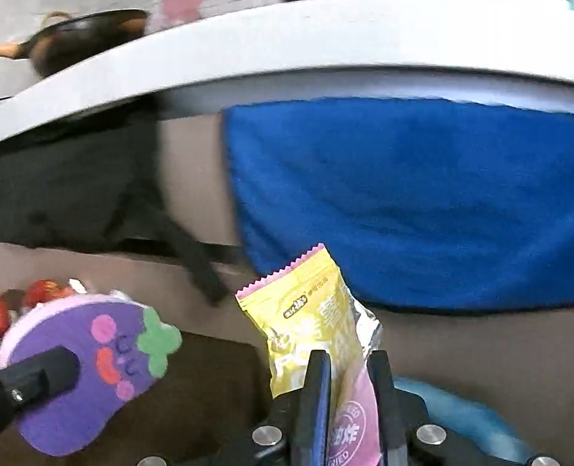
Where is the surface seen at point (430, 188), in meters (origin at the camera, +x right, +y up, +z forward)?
(0.104, 0.034, 0.260)

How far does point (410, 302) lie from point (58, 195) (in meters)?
0.446

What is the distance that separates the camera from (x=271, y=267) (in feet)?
1.119

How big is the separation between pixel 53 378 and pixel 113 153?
0.958ft

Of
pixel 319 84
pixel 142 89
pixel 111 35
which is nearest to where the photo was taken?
pixel 319 84

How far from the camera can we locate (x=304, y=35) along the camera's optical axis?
244mm

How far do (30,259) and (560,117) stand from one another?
0.756 m

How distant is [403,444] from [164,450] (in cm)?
29.6

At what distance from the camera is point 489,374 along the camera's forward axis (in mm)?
308

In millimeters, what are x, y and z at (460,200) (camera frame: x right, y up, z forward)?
(125, 25, 254)

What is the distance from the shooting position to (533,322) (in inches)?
10.72

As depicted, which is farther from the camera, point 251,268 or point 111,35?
point 111,35

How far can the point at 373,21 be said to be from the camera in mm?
222

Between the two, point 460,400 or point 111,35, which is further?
point 111,35

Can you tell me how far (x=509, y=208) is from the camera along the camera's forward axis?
9.48 inches

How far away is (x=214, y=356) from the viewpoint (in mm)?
400

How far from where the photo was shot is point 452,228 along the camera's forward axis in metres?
0.264

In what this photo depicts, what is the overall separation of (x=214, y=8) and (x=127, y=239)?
720 mm

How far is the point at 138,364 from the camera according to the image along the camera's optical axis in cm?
18.5

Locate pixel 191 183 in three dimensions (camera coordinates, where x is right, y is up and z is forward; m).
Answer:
(-0.094, 0.048, 0.357)

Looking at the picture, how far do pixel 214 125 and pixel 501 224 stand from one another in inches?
9.91

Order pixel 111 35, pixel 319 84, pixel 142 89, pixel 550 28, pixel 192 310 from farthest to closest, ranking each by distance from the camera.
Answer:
pixel 111 35
pixel 192 310
pixel 142 89
pixel 319 84
pixel 550 28

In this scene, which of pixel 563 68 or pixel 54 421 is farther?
pixel 563 68
